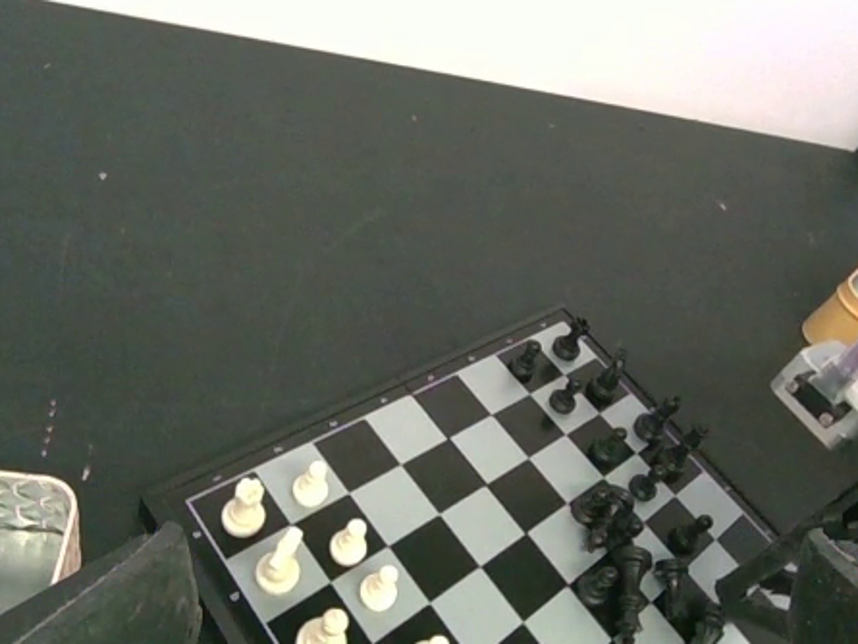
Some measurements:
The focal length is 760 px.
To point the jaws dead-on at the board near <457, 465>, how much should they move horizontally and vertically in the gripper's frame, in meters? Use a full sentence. In the gripper's own frame, pointing the fingers straight at the board near <457, 465> calls for a shift of 0.022 meters to the left and 0.164 meters down.
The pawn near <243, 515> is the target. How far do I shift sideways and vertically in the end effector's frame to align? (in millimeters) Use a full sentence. To center the pawn near <243, 515> on the tool axis, the gripper moves 109 millimeters to the left and 143 millimeters down.
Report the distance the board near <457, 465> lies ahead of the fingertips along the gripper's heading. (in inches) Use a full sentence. The approach-axis offset between the TCP and the board near <457, 465> is 9.6 inches.
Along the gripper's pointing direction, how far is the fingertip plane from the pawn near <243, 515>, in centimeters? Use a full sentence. Projected onto the approach axis, the distance from the fingertips to the pawn near <243, 515> comes to 17.9 centimeters.
